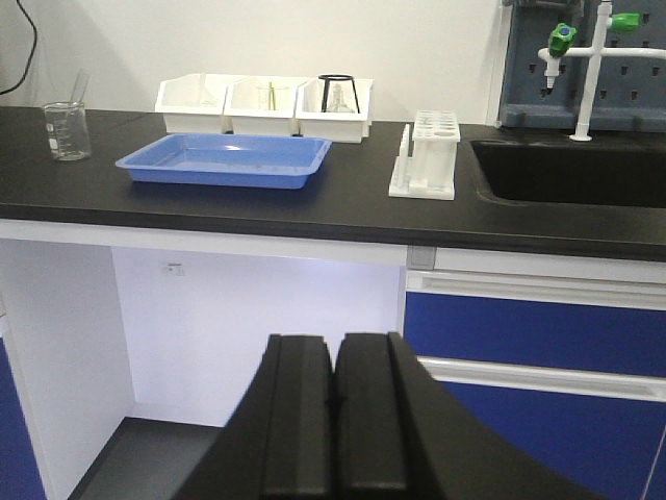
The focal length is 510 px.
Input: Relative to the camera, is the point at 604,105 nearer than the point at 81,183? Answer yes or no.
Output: No.
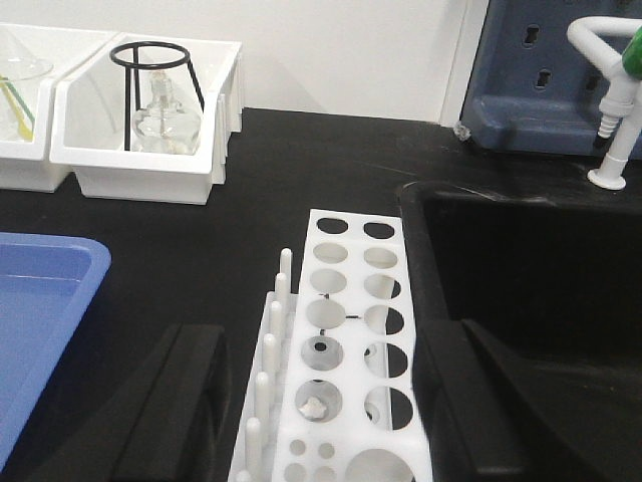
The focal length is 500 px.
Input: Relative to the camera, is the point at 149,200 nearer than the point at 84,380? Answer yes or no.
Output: No.
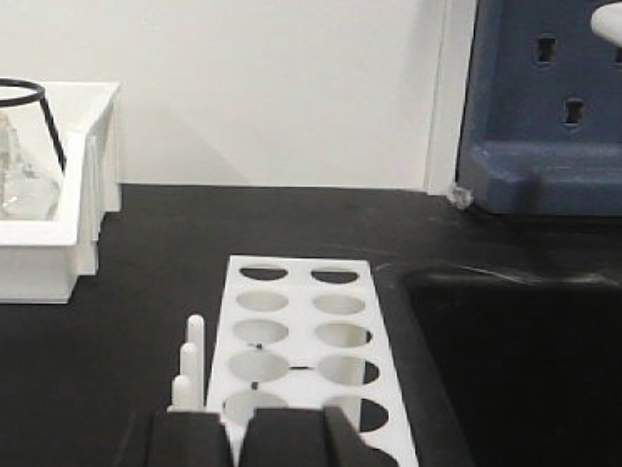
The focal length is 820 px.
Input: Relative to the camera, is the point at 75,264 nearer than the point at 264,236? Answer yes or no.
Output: Yes.
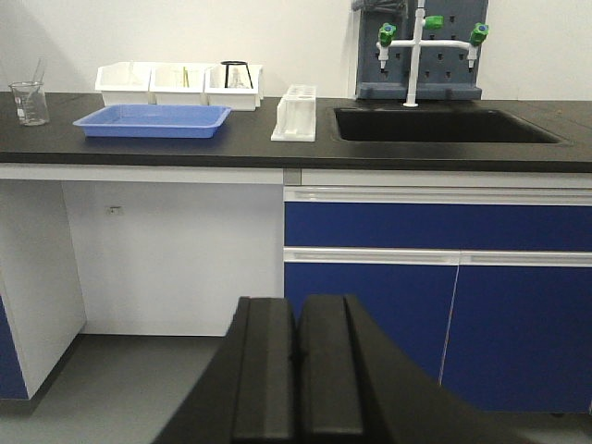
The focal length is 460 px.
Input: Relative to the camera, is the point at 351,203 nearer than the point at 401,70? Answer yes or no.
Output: Yes.
